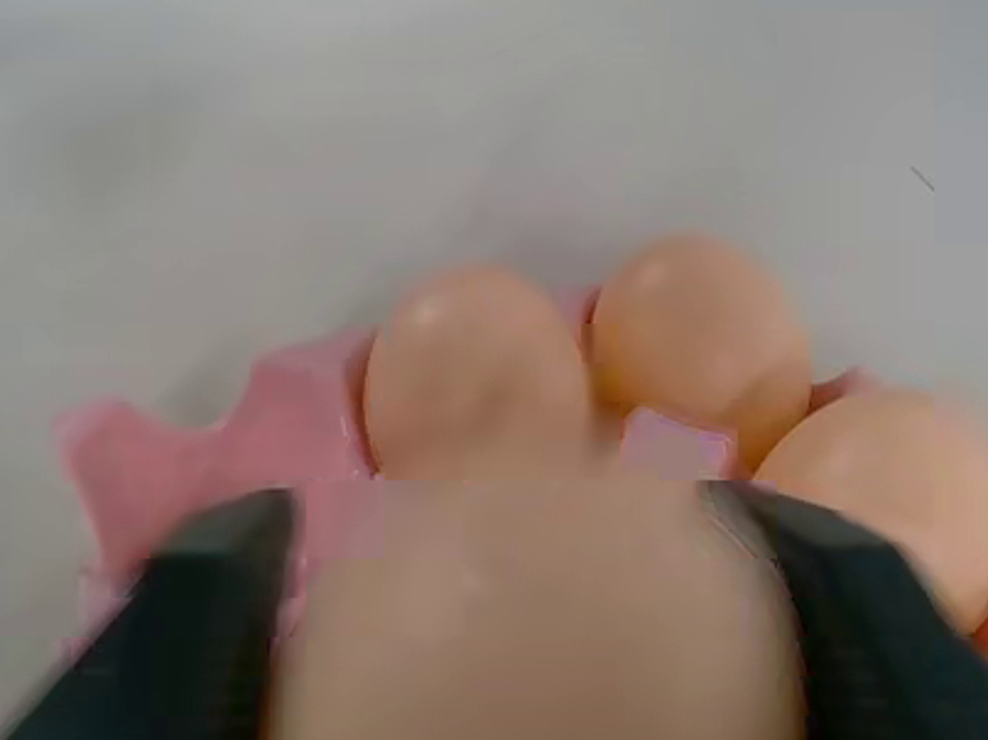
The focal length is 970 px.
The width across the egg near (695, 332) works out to 37 millimeters.
